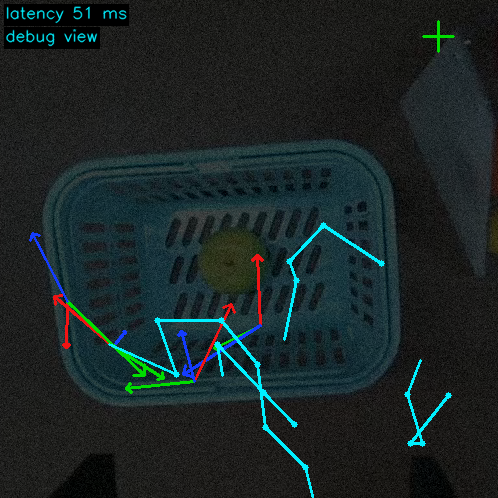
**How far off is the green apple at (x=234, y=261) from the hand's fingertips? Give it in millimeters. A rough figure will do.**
427 mm

